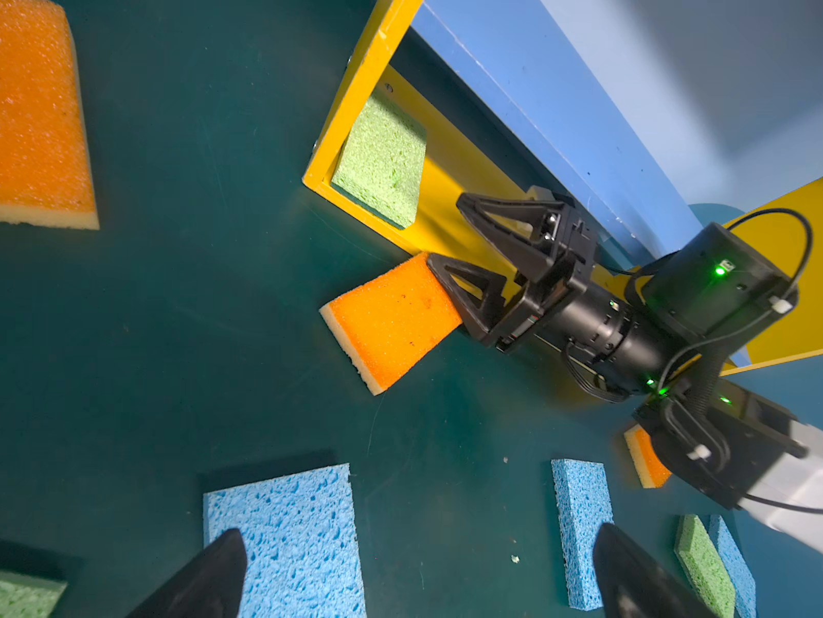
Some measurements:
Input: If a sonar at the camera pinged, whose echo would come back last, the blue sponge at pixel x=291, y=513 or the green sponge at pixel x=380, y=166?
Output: The green sponge.
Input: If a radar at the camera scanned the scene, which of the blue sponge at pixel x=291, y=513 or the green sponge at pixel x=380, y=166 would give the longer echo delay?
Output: The green sponge.
